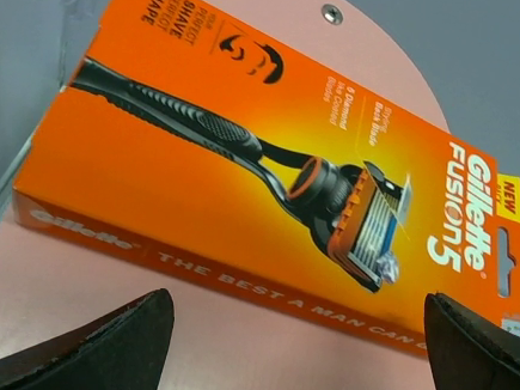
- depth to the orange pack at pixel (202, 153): 5.7 in
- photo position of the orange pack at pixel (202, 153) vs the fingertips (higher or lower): Higher
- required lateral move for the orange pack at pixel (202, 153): Left
